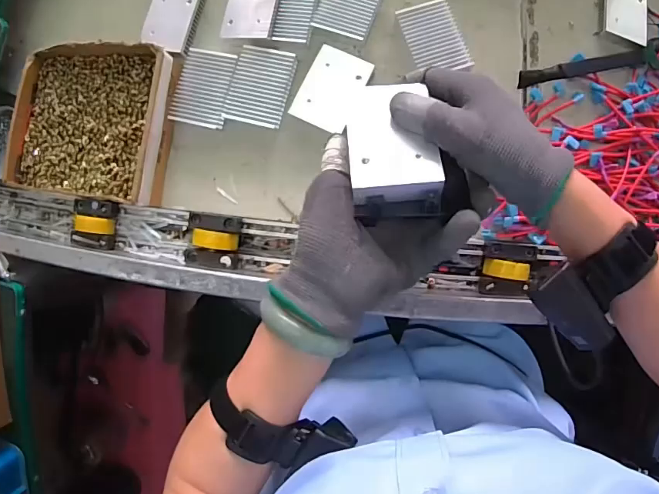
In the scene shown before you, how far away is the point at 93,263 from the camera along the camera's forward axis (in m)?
0.44

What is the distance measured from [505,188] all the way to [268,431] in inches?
9.22

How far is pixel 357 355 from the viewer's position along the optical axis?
0.49 m

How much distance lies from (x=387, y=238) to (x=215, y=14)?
0.36 m

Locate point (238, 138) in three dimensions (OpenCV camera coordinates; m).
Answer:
(-0.101, -0.117, 0.501)

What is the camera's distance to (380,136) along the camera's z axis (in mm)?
320

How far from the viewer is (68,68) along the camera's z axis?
1.632 ft

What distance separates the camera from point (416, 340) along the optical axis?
51.6 cm

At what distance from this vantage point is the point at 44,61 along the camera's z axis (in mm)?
493

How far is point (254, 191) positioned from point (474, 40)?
0.979 ft

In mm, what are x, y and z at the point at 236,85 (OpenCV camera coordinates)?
(-102, -172, 485)

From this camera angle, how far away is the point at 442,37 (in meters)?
0.47

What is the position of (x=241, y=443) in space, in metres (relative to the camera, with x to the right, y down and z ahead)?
(-0.064, 0.143, 0.317)

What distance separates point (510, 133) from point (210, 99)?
13.25 inches

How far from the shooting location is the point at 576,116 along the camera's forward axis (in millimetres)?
470

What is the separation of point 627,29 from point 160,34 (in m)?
0.56

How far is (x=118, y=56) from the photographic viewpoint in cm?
49.1

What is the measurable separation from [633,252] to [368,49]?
1.181ft
